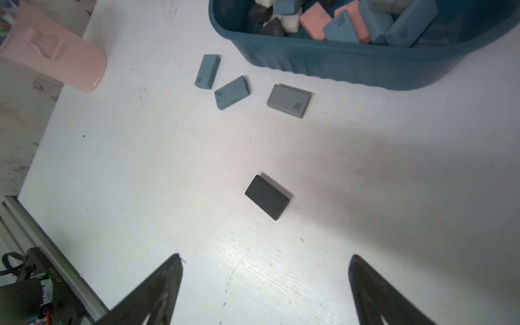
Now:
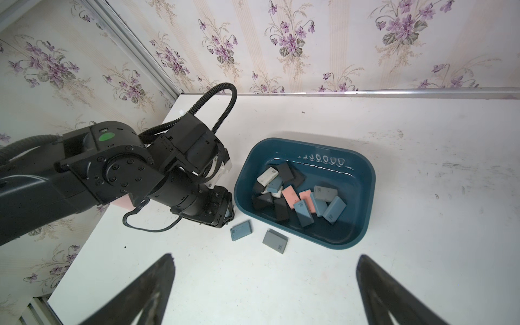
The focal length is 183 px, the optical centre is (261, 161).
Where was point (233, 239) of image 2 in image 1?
[220, 106]
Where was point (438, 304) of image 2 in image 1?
out of view
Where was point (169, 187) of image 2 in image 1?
moved
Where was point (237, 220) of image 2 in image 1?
[224, 79]
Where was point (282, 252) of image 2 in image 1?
[301, 115]
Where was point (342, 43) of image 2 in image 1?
out of view
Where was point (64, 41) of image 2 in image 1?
out of view
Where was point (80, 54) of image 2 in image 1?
out of view
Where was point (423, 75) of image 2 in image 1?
out of view
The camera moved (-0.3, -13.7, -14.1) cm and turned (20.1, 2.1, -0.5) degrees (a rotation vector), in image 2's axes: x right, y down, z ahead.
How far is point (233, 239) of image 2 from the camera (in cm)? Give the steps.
Match in image 1: (220, 106)
Lens distortion: small, but non-square pixels can throw off triangulation
Depth ≈ 38.5 cm
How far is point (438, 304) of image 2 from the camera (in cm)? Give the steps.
Match in image 1: out of view, so can't triangulate
Depth ≈ 25.5 cm
